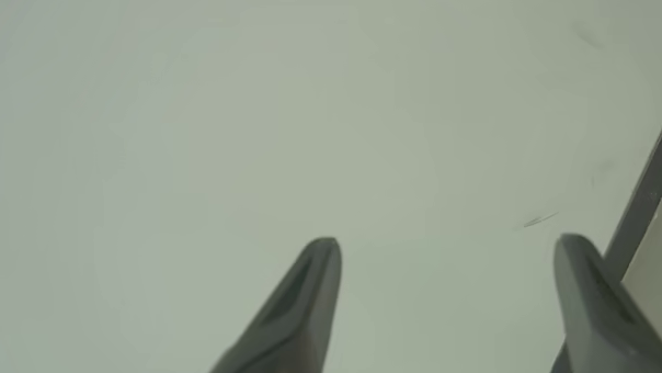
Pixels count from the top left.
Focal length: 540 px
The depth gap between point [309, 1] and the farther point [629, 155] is 0.116 metres.
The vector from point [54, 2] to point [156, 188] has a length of 0.210 metres.
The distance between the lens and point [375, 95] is 0.583 metres.
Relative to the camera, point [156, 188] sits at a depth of 0.651 metres.
